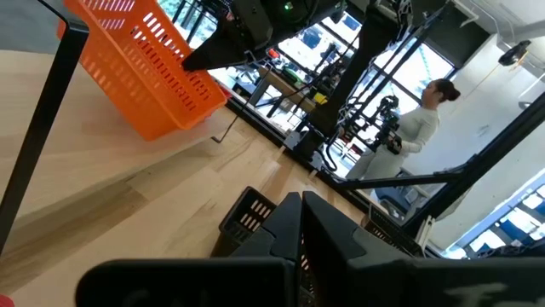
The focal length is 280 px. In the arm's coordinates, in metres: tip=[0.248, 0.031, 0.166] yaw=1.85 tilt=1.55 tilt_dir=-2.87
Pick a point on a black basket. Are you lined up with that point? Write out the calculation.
Black basket: at (252, 208)
Where the gripper would land if lowered vertically: below the picture
Error right in the picture ~ 0.052 m
Error up in the picture ~ 0.231 m
Picture right, in the arm's axes = (cos(yaw), sin(yaw)) = (cos(1.85), sin(1.85)) = (-0.276, 0.961)
Picture up, in the arm's axes = (-sin(yaw), cos(yaw)) = (-0.961, -0.276)
Move = error right * picture right + error up * picture up = 0.052 * (-0.276, 0.961) + 0.231 * (-0.961, -0.276) = (-0.236, -0.014) m
Target = tip + move = (0.248, 0.031) + (-0.236, -0.014) = (0.012, 0.017) m
Length of the move = sqrt((-0.236)**2 + (-0.014)**2) = 0.236 m
Lined up (within 0.02 m)? 0.236 >= 0.02, so no
